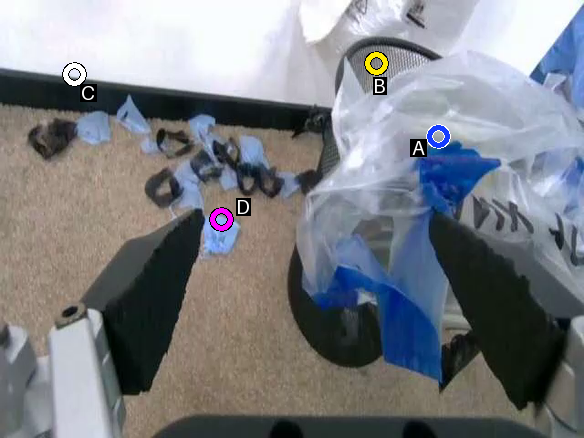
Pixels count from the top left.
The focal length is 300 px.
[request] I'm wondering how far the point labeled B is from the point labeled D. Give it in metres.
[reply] 0.296
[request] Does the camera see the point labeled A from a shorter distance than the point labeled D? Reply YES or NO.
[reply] YES.
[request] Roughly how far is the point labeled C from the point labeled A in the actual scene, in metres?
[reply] 0.558
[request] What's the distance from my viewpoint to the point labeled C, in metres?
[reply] 0.486
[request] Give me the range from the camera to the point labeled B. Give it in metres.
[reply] 0.348
